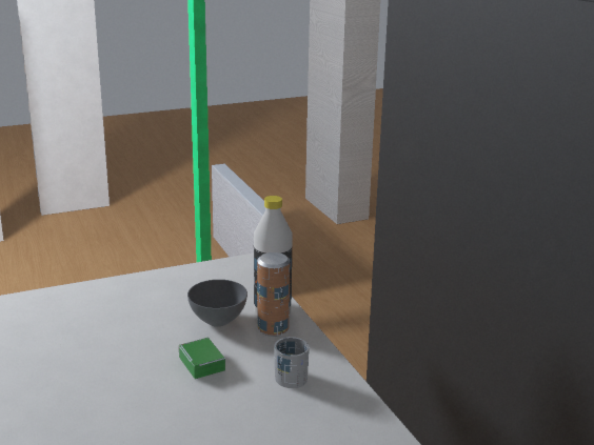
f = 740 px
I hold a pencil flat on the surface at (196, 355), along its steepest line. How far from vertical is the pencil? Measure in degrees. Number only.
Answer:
90
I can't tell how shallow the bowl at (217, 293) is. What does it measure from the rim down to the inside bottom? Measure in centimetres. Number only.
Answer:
5
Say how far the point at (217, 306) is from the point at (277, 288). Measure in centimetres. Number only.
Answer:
15
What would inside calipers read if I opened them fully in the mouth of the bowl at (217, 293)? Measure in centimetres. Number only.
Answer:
10
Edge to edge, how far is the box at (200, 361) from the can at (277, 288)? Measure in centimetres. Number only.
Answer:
10
